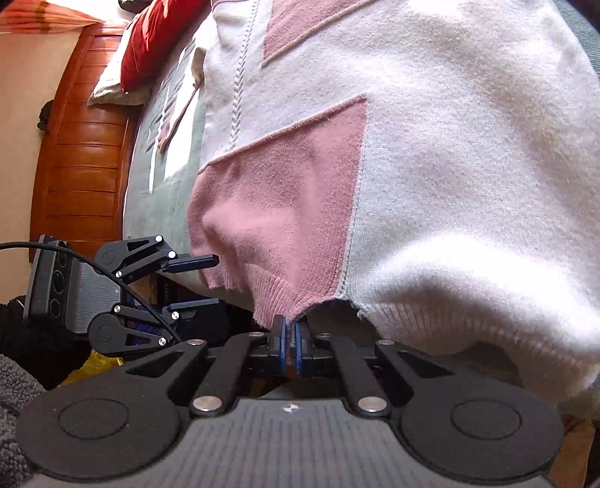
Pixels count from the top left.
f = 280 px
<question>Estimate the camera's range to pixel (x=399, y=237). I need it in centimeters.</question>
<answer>It's about 14.8 centimeters away.</answer>
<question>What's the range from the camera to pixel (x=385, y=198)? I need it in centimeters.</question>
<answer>That's 15.5 centimeters.</answer>
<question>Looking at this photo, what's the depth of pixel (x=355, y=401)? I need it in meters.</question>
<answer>It's roughly 0.058 meters from the lens.</answer>
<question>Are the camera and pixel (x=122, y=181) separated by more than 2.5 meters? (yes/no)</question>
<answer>no</answer>
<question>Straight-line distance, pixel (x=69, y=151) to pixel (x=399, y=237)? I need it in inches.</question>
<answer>That's roughly 62.3 inches.</answer>
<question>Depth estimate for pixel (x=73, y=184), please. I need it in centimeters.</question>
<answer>Close to 105.7 centimeters.</answer>
